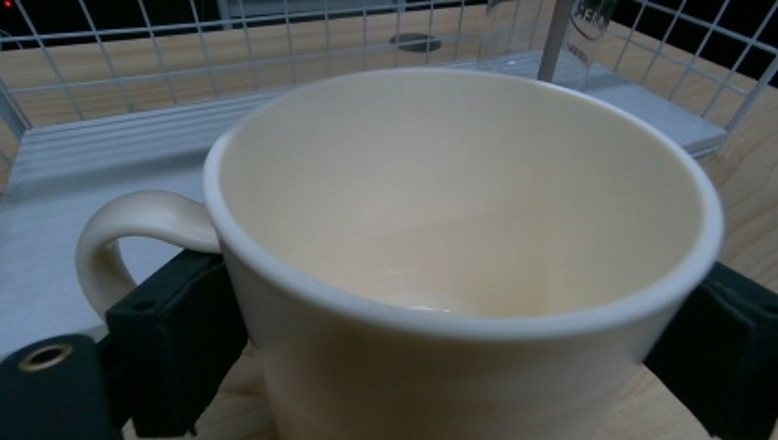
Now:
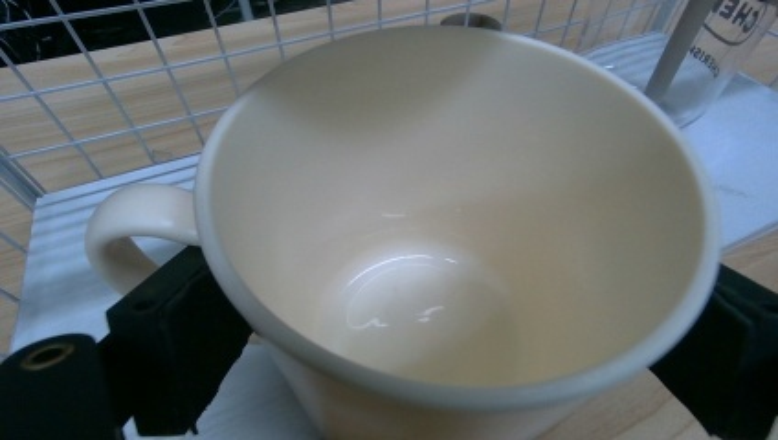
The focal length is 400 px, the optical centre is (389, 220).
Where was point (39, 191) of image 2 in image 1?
[26, 125]
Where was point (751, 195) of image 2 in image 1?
hidden
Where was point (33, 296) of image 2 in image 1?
[16, 190]
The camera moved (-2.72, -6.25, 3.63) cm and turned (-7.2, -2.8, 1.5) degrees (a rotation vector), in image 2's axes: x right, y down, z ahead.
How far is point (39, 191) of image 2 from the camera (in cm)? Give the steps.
Match in image 1: (26, 125)
Lens distortion: small
Corrected for the turn = (26, 125) rotated by (7.2, 2.8, -1.5) degrees = (45, 85)
Disparity in y = 85 - 191 = -106 px
Pixels from centre = 85 - 220 = -135 px
Depth = (focal length * move down - pixels from centre * move ahead) / disparity = (400 * (-6.25) - (-135) * 3.63) / (-106) = (-2500 - (-490.05)) / (-106) = -2009.95 / (-106) = 19.0 cm
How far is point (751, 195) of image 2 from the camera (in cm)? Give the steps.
Match in image 1: hidden, so can't triangulate
Depth by eye: about 18.2 cm
